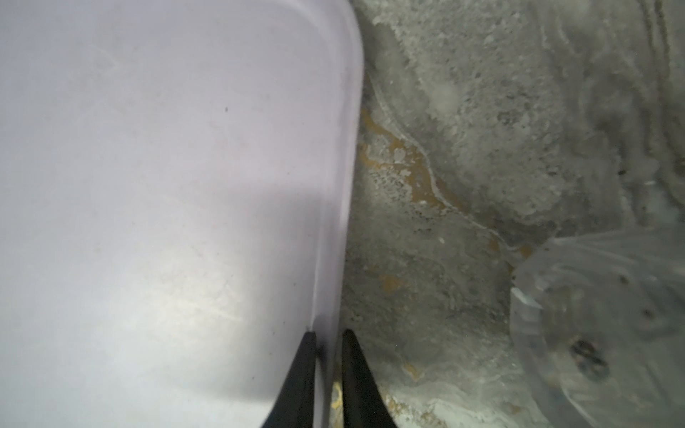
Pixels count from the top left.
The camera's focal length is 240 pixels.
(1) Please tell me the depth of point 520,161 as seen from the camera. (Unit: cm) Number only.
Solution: 10.1
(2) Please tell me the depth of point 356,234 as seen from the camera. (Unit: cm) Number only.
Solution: 9.8
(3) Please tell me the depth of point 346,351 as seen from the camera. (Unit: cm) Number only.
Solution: 8.1
